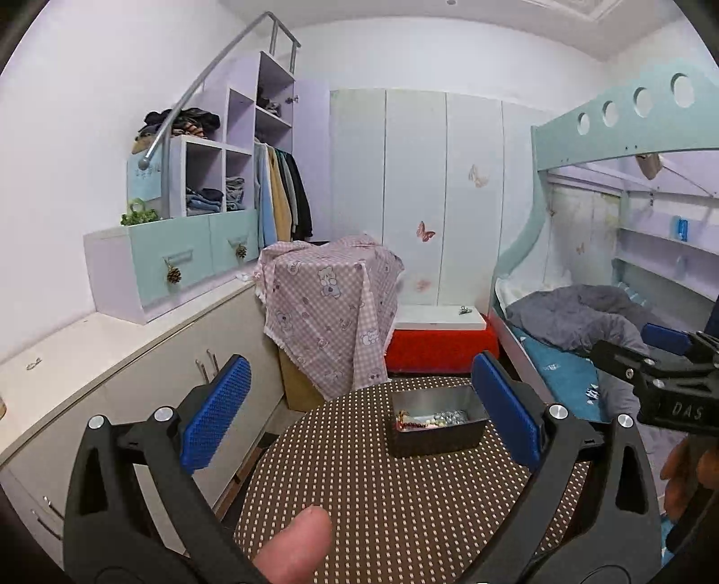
From this vantage point, how far off is the round dotted table located at [382, 506]? Round it. -> I'd say 10 inches.
Distance from camera to the surface at [551, 378] minus distance to the surface at [240, 373]: what is it? Round it. -> Something like 30 inches.
From where this photo was taken, how far away is the dark metal box located at [438, 419]? Round it. -> Roughly 17 inches from the viewpoint.
how far between the round dotted table located at [382, 506] and the dark metal box located at [438, 419]
Round it. -> Estimated: 8 inches.
Measure how far the surface at [437, 235] and the surface at [551, 378] are from each other. Round it. -> 44 inches
How far does the surface at [437, 235] lie from the point of view of this shot? Round it. -> Close to 67 inches.
Check whether the distance from the camera to the surface at [576, 299] exceeds 100 inches. (yes/no) -> no
distance the surface at [251, 291] and the surface at [182, 356]
Round it. -> approx 18 inches
